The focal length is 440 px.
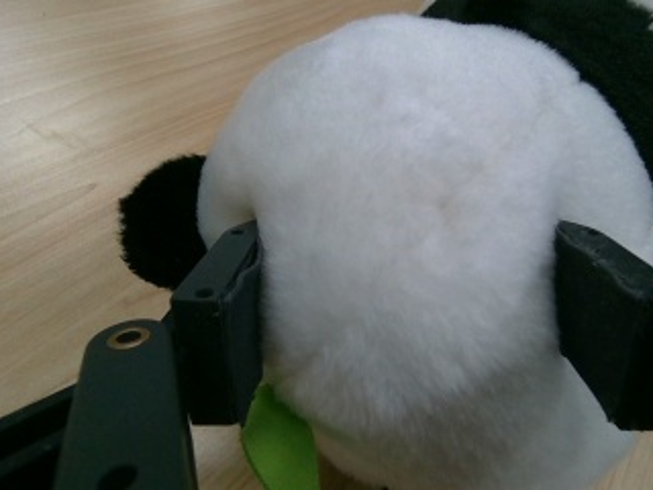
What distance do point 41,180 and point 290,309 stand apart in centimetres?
15.5

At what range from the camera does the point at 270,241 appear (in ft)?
0.309

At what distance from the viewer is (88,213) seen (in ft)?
0.614

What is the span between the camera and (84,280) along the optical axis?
169 mm

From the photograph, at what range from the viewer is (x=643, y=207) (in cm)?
10.2

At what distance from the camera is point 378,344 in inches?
3.59

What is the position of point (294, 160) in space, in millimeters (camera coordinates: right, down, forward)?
(-7, -19, 100)

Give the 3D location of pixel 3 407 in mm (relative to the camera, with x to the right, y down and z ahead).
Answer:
(-95, 48, 139)

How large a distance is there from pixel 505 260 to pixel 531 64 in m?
0.053

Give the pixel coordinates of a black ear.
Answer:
(156, 233)

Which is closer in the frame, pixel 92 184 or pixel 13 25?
pixel 92 184

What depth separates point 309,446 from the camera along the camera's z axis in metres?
0.105

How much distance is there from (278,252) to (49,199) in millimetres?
142

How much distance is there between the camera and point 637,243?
9.4cm

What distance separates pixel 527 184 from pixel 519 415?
0.164 feet

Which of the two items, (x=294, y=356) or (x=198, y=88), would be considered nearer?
(x=294, y=356)

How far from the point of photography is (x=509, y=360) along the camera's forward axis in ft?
0.285

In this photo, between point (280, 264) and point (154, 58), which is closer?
point (280, 264)
